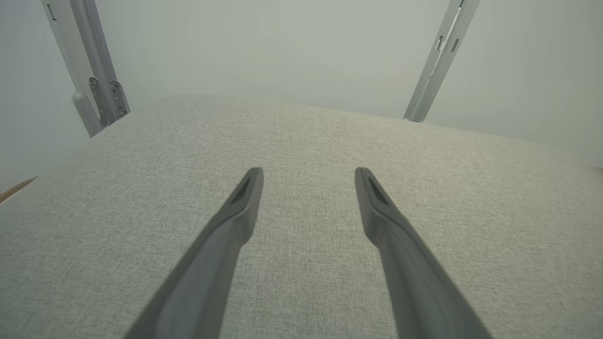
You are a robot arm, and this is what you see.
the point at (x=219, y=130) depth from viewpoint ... 32.8 cm.
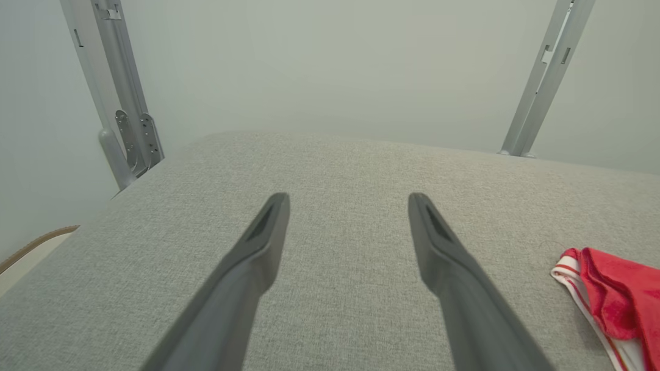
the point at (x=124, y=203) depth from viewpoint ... 32.5 cm.
